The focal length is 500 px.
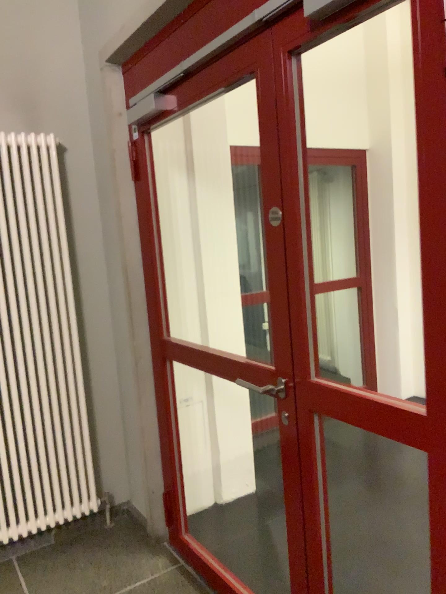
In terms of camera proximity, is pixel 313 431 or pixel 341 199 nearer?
pixel 313 431

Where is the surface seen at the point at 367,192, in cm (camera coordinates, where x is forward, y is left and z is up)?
(430, -125, 84)

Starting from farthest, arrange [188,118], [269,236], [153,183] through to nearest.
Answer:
1. [188,118]
2. [153,183]
3. [269,236]

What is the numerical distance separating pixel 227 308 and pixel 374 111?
238 cm

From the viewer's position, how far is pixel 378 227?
14.3ft

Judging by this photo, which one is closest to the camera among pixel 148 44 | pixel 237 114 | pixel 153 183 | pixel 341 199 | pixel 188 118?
pixel 148 44

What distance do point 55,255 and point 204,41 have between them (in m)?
1.28

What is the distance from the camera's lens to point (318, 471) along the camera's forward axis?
158 cm

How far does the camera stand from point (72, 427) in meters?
2.61

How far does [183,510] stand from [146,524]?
0.72ft

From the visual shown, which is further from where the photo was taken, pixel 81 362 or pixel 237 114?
pixel 237 114

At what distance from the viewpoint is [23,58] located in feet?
8.17

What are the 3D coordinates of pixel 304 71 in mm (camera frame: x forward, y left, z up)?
(4102, -677, 1798)

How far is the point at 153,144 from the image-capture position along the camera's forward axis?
8.51 ft

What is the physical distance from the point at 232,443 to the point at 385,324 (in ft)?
7.12

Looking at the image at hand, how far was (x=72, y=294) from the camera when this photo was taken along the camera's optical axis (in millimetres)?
2666

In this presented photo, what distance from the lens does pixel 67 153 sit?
264cm

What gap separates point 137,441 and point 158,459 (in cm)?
26

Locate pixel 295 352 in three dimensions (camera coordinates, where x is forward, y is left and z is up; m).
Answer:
(1.53, -0.22, -0.19)

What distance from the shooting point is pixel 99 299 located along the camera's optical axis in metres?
2.70

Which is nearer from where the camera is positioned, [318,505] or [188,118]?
[318,505]

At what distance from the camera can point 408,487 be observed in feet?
9.52

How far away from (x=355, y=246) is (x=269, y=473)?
2143 millimetres
